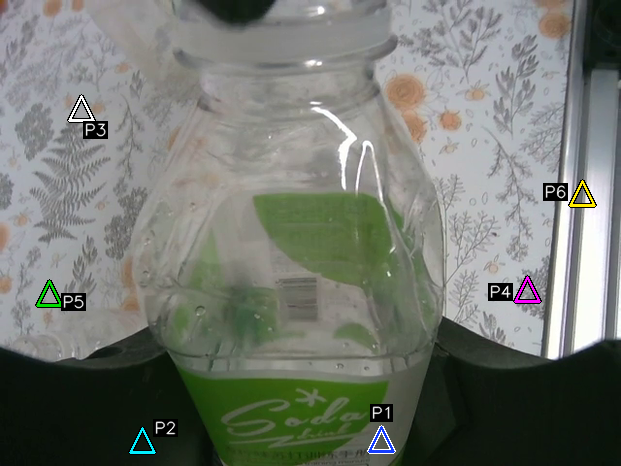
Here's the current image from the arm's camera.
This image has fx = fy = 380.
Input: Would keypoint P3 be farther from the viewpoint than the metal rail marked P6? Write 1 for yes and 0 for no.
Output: 1
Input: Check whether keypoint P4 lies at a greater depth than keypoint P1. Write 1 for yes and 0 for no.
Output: 1
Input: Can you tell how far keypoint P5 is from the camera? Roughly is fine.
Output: 402 mm.
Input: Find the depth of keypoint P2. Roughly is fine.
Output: 63 mm.
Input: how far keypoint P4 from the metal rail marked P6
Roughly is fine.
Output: 100 mm.
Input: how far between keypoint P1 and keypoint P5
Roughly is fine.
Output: 434 mm.
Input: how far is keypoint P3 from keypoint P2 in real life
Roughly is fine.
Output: 498 mm.
